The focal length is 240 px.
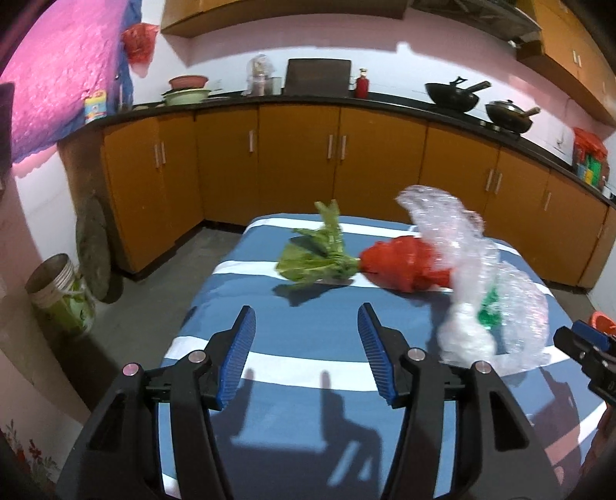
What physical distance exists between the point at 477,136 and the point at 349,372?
109.9 cm

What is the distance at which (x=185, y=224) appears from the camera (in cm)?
120.7

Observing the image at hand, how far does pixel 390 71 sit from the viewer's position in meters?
1.121

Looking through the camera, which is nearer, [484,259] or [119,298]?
[484,259]

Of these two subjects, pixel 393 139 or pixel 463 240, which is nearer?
pixel 463 240

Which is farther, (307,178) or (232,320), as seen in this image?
(307,178)

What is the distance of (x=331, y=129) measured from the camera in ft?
3.053

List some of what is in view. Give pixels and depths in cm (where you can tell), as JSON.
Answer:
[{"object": "metal can", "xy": [62, 296]}, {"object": "red plastic bag", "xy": [400, 265], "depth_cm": 25.0}]

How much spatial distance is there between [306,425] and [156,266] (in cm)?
122.5

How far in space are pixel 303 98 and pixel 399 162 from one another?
0.500 meters

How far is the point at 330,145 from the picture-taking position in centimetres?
96.8

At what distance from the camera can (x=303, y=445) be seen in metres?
0.126

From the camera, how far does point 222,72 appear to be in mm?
1340

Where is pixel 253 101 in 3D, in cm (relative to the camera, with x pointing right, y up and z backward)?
(-25.1, 68.8, -92.6)

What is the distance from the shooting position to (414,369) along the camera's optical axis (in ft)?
0.222

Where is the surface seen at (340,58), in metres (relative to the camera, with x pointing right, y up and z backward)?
(0.211, 1.238, -1.151)

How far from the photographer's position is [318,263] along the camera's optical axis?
0.787 feet

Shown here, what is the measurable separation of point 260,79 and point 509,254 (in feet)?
4.919
